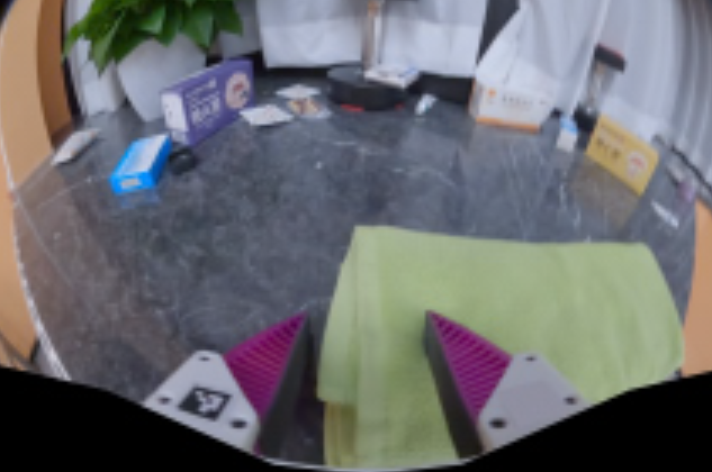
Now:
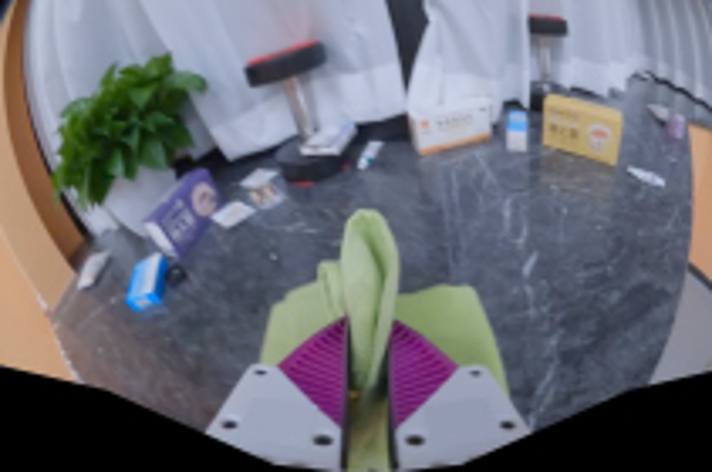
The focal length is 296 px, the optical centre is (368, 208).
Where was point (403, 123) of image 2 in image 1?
[467, 86]
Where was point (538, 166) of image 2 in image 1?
[582, 169]
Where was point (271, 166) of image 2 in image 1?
[314, 85]
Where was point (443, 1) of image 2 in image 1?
out of view
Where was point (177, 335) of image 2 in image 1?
[169, 230]
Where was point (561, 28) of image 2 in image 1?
[620, 65]
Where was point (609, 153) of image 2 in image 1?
[639, 182]
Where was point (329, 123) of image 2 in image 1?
[392, 60]
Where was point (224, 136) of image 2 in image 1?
[273, 40]
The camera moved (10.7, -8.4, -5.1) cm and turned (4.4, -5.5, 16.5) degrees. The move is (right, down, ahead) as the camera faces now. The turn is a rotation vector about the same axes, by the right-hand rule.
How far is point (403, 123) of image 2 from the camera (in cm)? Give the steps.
Same point in image 1: (467, 86)
Lens distortion: too large to triangulate
Depth by eye: about 61.9 cm
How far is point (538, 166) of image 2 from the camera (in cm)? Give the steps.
Same point in image 1: (582, 169)
Lens distortion: too large to triangulate
Depth by eye: about 46.9 cm
